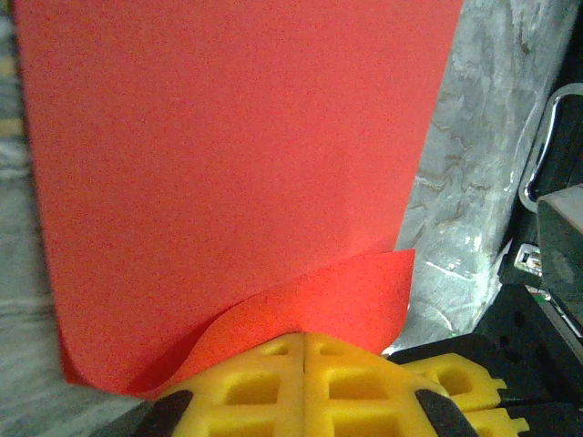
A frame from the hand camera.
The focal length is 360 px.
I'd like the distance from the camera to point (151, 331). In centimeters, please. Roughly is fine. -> 6 centimeters, roughly.
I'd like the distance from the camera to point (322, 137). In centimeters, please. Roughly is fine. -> 7 centimeters, roughly.
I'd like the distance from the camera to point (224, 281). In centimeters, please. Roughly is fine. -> 7 centimeters, roughly.
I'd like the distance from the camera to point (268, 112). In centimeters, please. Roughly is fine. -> 6 centimeters, roughly.
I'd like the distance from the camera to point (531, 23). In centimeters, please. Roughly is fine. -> 17 centimeters, roughly.
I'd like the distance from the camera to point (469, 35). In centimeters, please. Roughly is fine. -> 12 centimeters, roughly.
